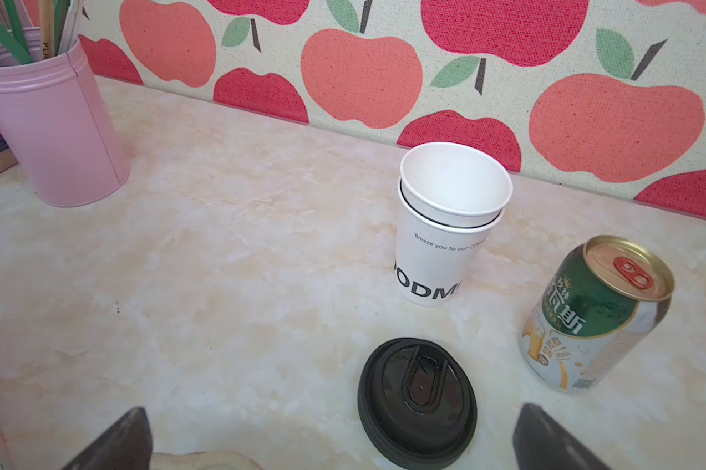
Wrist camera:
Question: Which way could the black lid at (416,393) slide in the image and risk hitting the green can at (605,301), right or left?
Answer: right

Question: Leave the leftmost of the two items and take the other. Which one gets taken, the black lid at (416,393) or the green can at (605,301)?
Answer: the green can

